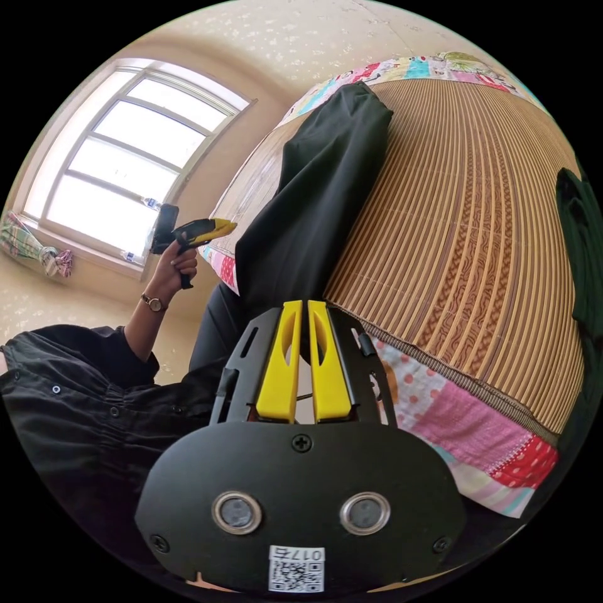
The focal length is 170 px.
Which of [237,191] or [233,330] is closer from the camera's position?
[233,330]

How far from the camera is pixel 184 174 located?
110.3 centimetres

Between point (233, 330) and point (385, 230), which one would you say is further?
point (233, 330)

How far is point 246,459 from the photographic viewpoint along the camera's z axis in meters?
0.038

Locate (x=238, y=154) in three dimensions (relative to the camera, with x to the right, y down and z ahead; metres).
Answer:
(-0.591, -1.414, 1.197)

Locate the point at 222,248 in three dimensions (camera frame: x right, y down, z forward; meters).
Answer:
(-0.294, -0.219, 0.591)

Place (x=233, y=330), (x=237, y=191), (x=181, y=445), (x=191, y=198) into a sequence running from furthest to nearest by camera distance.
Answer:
1. (x=191, y=198)
2. (x=237, y=191)
3. (x=233, y=330)
4. (x=181, y=445)

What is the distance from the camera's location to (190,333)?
1490mm

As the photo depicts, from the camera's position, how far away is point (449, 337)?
5.17 inches

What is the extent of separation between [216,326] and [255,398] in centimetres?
46.8

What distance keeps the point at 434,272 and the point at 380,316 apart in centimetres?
8.0

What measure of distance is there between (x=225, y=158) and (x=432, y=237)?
1828mm

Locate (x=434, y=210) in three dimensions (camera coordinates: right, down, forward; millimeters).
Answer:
(170, -125, 167)

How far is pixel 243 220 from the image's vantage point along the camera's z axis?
0.546 m

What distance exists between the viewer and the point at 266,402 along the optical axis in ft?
0.199

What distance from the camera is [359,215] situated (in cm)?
23.5

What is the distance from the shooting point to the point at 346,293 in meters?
0.217

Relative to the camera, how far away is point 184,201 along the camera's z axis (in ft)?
3.872

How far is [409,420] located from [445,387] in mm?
59

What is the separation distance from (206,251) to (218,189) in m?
0.972

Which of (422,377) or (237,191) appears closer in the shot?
(422,377)

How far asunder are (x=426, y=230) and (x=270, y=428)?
0.796 feet

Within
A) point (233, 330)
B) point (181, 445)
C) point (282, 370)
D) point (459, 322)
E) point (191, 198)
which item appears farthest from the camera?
point (191, 198)
